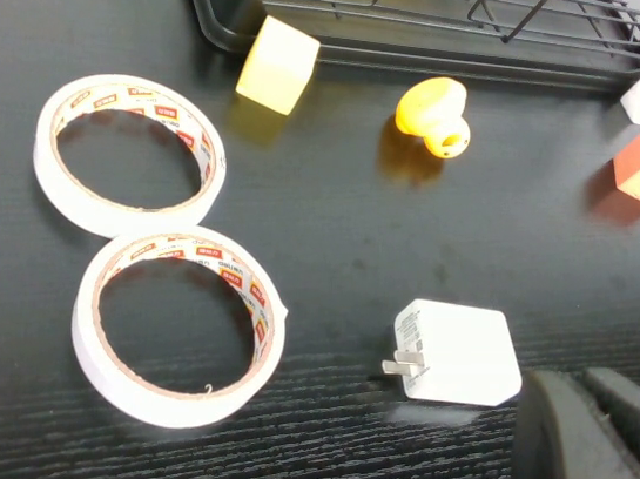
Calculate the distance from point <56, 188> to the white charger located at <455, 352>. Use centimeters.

21 centimeters

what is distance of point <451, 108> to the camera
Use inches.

19 inches

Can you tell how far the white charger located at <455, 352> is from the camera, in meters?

0.36 meters

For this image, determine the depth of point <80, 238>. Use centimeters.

35 centimeters

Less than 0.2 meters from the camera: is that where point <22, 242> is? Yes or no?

no

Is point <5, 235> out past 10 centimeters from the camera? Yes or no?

yes

